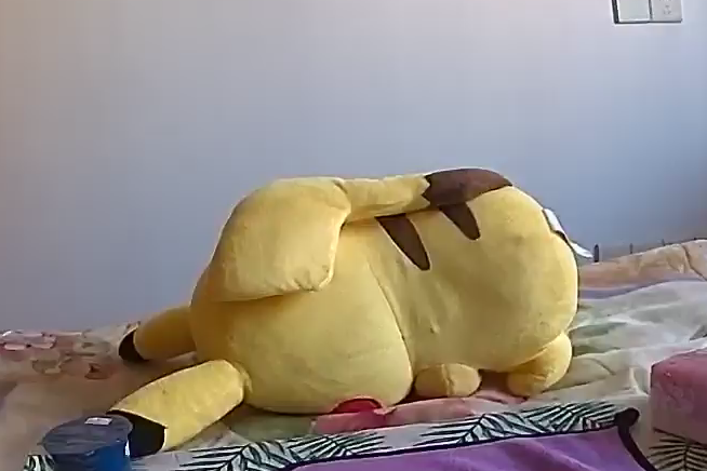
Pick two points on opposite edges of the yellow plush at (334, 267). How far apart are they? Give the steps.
Real size ≈ 21.4 cm
Edges: (321, 178), (354, 398)
Size in pixels = √((354 - 321)² + (398 - 178)²) = 222 px
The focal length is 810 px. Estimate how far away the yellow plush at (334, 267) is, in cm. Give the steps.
Distance from the camera = focal length × real size / size in pixels = 810 × 21.4 / 222 = 78.1 cm
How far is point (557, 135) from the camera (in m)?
1.753
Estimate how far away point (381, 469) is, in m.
0.604
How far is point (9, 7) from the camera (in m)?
1.626
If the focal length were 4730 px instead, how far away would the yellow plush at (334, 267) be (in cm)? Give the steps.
Distance from the camera = focal length × real size / size in pixels = 4730 × 21.4 / 222 = 456.0 cm
